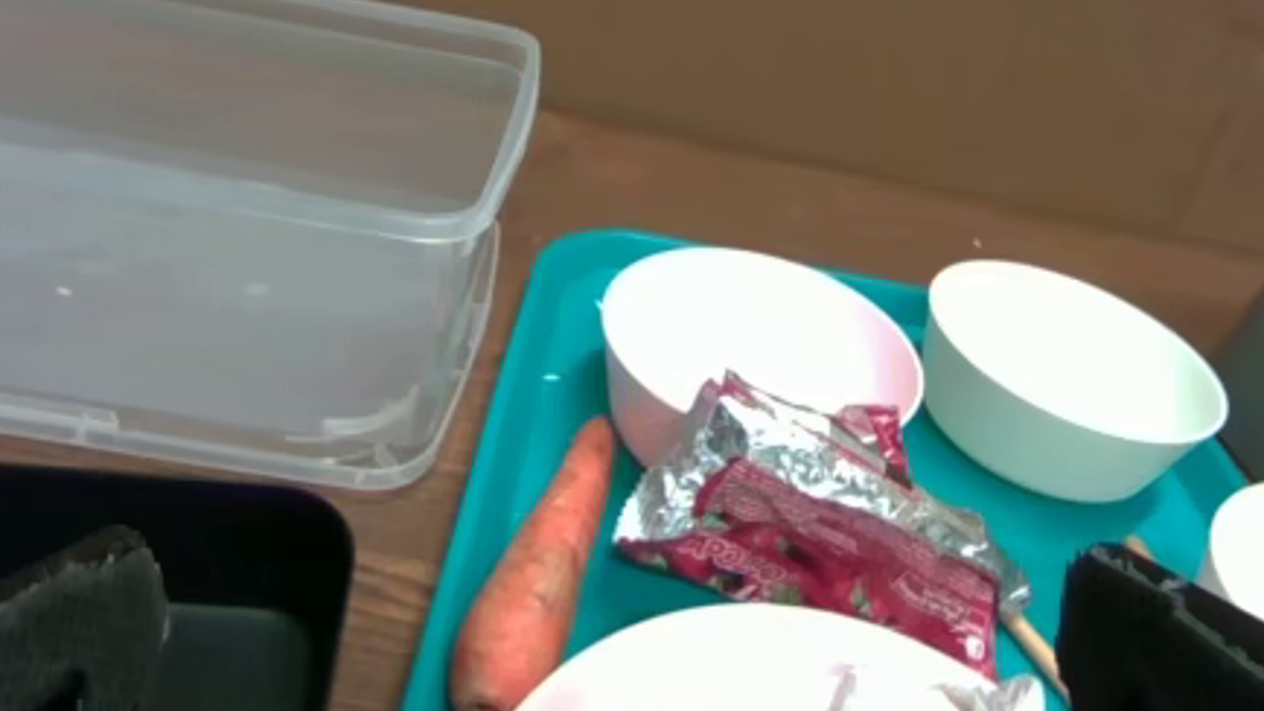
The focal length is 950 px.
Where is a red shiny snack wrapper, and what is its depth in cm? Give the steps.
Position in the image: (776, 511)
Endpoints: (665, 458), (1013, 566)
Span in the image = √((1013 - 665)² + (566 - 458)²) = 364 px
Real span ≈ 11.3 cm
Distance from the camera = focal length · real span / span in the image = 950 · 11.3 / 364 = 29.5 cm
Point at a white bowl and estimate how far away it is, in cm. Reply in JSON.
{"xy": [1061, 362], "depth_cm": 42.2}
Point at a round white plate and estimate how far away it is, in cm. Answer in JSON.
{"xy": [723, 671], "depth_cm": 26.0}
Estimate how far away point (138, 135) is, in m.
0.452
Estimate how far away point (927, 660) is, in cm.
26.7
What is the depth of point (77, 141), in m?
0.457
